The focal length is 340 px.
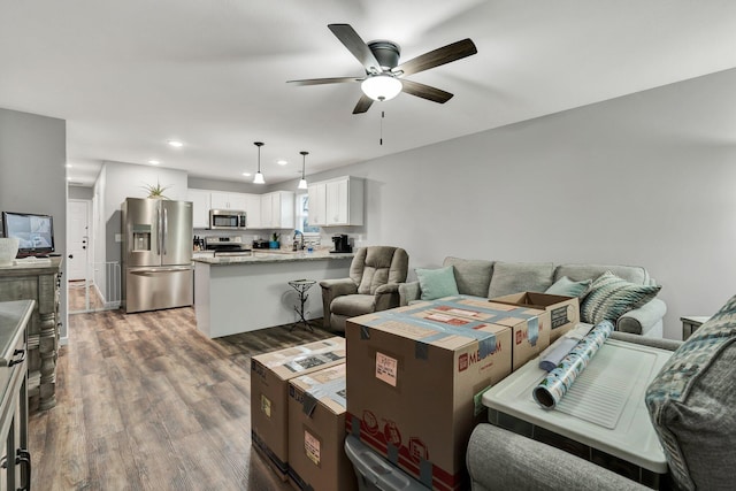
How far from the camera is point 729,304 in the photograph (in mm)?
806

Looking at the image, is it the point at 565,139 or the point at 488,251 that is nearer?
the point at 565,139

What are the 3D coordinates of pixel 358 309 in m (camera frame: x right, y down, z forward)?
(-0.11, 0.73, 3.83)

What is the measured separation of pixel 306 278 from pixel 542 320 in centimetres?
369

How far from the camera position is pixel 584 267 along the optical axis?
3.06m

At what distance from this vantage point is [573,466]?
0.73 meters

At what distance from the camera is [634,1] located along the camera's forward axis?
182 centimetres

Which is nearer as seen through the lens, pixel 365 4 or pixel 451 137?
pixel 365 4

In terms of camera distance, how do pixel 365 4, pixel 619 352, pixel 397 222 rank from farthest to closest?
pixel 397 222 → pixel 365 4 → pixel 619 352

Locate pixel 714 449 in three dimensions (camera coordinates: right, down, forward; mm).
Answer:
(605, 355, 591)

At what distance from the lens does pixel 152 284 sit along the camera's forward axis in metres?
5.30

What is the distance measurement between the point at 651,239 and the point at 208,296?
441 centimetres

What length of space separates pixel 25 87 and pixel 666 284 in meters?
5.64

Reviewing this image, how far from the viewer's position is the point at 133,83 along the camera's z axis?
2.77 m

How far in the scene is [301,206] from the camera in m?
7.11

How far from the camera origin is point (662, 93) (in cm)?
284

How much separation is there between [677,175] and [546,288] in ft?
4.49

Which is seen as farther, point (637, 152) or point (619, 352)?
point (637, 152)

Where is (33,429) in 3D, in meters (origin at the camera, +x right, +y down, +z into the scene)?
(-2.08, 1.15, 2.11)

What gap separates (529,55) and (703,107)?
1569 mm

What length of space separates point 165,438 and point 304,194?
5.48m

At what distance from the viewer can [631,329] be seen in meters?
2.18

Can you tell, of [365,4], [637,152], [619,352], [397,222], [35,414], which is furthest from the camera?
[397,222]
